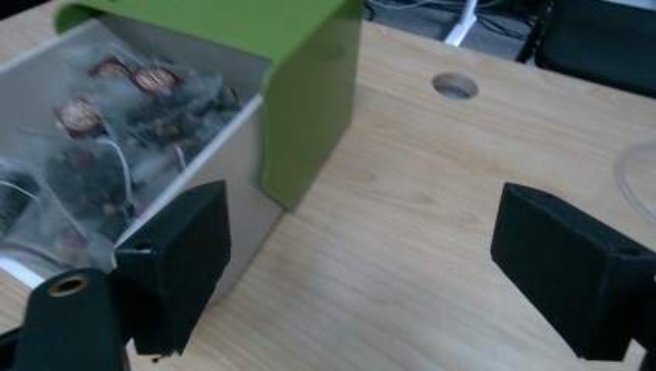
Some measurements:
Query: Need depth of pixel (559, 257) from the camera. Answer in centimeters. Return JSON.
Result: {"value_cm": 7.1}
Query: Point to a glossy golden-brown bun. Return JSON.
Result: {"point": null}
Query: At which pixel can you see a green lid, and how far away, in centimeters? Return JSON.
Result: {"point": [294, 70], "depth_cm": 17.5}
